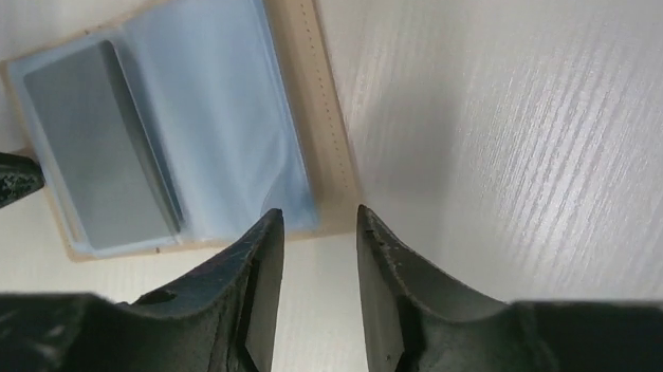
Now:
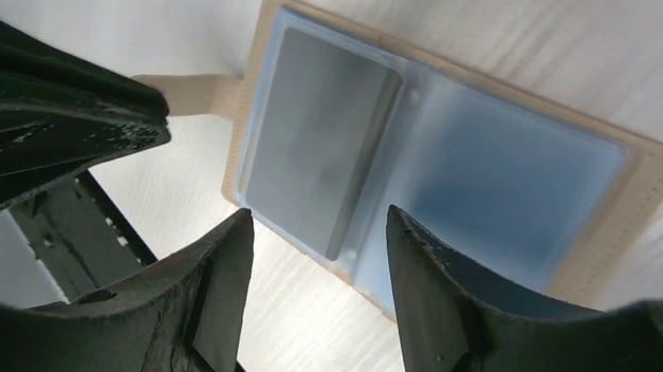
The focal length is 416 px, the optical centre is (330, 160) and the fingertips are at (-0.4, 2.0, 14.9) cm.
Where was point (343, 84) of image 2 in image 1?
[81, 83]
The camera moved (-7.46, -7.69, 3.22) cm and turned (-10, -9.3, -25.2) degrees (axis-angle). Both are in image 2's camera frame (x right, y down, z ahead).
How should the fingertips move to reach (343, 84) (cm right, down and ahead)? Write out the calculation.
Match in image 1: (81, 83)
Lens distortion: small
Corrected for the turn = (81, 83) rotated by (10, 9.3, 25.2) degrees = (220, -71)
Parallax in y = -71 - 84 = -155 px
Pixels from centre = -71 - 160 = -231 px
Depth = (focal length * move down - pixels from centre * move ahead) / parallax = (416 * (-7.69) - (-231) * 3.22) / (-155) = (-3199.04 - (-743.82)) / (-155) = -2455.22 / (-155) = 15.8 cm
Right of the camera = (x - centre x) * depth / focal length = (343 - 330) * 15.8 / 416 = 0.5 cm
Down from the camera = (y - centre y) * depth / focal length = (84 - 160) * 15.8 / 416 = -2.9 cm
Offset = (right, down, depth) - fingertips = (0.5, -2.9, 15.8) - (-0.4, 2.0, 14.9) = (0.9, -4.9, 0.9) cm
Is that point where the fingertips would close? no
